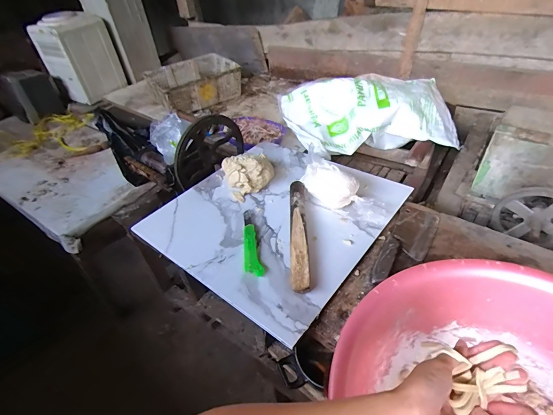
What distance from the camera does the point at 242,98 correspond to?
1.831 m

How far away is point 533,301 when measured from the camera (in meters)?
0.438

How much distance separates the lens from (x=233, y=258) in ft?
2.148

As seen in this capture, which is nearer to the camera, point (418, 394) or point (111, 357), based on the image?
point (418, 394)

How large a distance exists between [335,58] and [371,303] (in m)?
1.702

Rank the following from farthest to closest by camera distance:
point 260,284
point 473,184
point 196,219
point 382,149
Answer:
point 382,149
point 473,184
point 196,219
point 260,284

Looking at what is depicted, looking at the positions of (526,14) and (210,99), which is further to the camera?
(210,99)

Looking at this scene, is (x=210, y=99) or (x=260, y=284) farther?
(x=210, y=99)

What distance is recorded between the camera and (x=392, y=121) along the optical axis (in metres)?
1.236

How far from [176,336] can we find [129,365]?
0.848 feet

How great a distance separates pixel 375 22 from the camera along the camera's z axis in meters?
1.546

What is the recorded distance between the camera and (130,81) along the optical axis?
215.4 centimetres

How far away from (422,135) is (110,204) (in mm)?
1239

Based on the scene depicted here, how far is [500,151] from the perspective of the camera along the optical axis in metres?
0.881

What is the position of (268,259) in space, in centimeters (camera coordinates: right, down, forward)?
(-1.7, 10.6, 64.8)

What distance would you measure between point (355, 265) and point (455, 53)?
1376 millimetres

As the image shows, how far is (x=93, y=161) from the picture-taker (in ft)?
4.839

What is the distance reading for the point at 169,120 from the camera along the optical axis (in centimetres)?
99.4

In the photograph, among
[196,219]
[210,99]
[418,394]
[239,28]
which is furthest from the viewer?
[239,28]

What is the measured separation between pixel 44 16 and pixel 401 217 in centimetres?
213.4

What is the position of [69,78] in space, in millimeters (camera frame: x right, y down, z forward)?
(-1263, -787, 1928)

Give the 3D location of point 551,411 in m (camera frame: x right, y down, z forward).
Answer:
(0.358, 0.265, 0.411)

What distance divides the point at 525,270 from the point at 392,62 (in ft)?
5.151
